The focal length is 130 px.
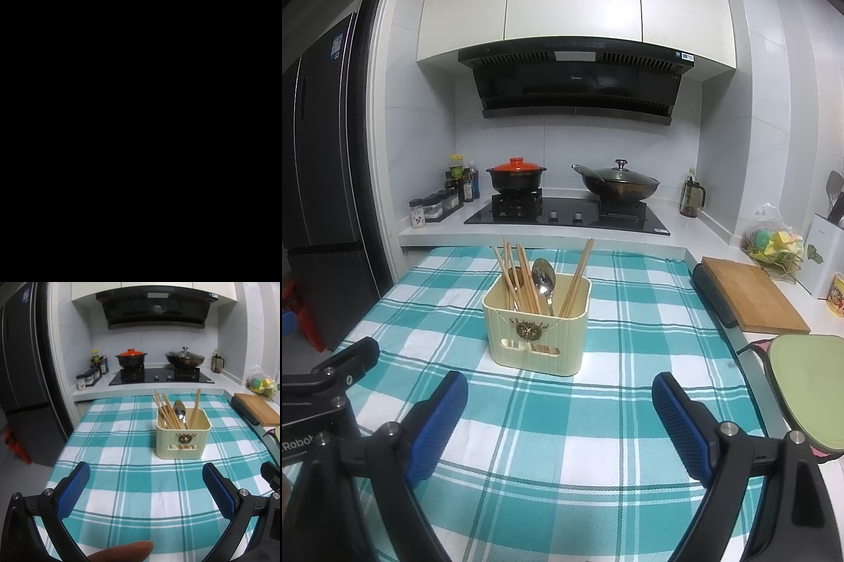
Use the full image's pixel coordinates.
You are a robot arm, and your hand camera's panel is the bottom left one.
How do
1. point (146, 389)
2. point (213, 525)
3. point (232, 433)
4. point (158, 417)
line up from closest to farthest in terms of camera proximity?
point (213, 525)
point (158, 417)
point (232, 433)
point (146, 389)

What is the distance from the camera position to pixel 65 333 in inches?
25.19

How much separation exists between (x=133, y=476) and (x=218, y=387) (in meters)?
0.77

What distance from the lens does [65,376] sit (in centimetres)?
72.3

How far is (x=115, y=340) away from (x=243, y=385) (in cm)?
118.4

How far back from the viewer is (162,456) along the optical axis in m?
0.41

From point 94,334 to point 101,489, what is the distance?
131.1cm

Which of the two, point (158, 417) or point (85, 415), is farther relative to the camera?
point (85, 415)

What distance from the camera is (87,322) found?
0.92 metres

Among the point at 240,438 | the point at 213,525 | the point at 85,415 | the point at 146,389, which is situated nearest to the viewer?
the point at 213,525

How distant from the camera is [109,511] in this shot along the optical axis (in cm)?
28.3

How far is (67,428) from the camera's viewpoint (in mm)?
897

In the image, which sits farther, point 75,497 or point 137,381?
point 137,381

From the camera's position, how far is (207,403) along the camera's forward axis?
2.273 feet

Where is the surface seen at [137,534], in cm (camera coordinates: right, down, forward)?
(-0.9, 25.9, 23.0)

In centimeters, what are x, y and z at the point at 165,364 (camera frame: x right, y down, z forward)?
(24.5, -56.5, 120.6)

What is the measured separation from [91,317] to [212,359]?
126.8cm

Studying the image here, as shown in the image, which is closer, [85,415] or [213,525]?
[213,525]

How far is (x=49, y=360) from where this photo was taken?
0.60m

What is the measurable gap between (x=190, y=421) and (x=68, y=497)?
43.9 centimetres

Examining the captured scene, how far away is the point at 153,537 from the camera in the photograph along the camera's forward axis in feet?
0.73

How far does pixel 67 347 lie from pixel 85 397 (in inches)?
15.01

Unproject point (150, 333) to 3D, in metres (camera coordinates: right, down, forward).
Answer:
(0.088, -0.822, 1.052)
